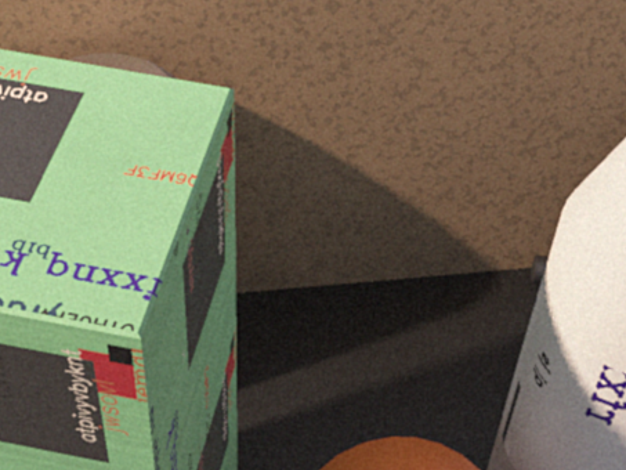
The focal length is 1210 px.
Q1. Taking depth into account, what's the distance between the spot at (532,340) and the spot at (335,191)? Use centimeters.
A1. 12.0

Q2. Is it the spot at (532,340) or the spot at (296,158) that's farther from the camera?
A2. spot at (296,158)

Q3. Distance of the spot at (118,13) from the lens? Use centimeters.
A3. 37.8

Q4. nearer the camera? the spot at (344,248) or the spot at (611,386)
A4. spot at (611,386)

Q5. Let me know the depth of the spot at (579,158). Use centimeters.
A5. 45.9

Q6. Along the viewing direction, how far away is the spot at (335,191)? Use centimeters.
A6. 45.2

